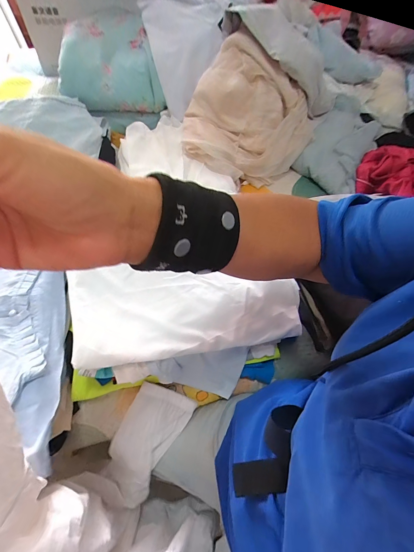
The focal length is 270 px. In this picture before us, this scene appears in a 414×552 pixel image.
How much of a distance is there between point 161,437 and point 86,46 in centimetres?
89.4

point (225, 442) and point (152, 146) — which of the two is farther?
point (152, 146)

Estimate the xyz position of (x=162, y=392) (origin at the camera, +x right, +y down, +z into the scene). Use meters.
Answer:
(-0.074, 0.193, 0.449)

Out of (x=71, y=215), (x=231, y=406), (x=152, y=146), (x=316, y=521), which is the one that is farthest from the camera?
(x=152, y=146)

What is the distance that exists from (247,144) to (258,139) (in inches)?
1.21

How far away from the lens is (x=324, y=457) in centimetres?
20.8

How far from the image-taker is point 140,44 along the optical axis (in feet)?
2.40

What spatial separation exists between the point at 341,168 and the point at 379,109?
36.3 centimetres

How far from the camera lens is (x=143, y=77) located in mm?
700

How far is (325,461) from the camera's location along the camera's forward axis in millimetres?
205

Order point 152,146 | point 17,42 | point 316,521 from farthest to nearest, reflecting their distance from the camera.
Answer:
point 17,42, point 152,146, point 316,521

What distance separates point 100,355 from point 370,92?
1.09 meters

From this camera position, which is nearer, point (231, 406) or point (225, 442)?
point (225, 442)

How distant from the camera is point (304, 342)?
505mm

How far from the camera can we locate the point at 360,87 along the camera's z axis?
0.86 metres

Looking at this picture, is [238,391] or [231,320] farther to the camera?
[238,391]

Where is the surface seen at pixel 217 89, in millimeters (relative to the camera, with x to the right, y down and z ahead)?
(25, -443, 645)

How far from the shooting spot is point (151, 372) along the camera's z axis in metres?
0.40

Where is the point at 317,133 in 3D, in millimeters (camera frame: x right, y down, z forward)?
(306, -394, 750)

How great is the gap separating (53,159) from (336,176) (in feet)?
2.39

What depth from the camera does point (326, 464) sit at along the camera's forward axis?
203 millimetres

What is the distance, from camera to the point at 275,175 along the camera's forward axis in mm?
729

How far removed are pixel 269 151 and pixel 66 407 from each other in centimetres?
71.1
